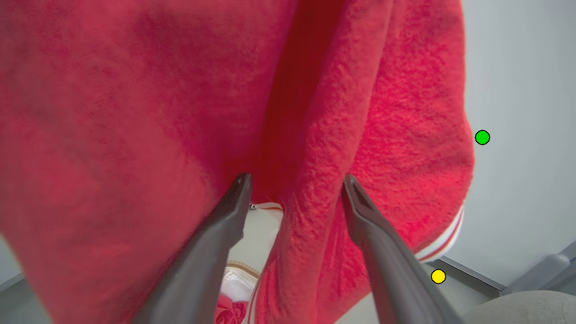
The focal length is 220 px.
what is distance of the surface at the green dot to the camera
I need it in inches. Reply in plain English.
From the lens, the surface at the green dot is about 17.4 inches away.
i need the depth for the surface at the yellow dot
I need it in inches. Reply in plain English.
The range from the camera to the surface at the yellow dot is 24.5 inches.
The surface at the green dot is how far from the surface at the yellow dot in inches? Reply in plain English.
The vector from the surface at the yellow dot to the surface at the green dot has a length of 16.7 inches.
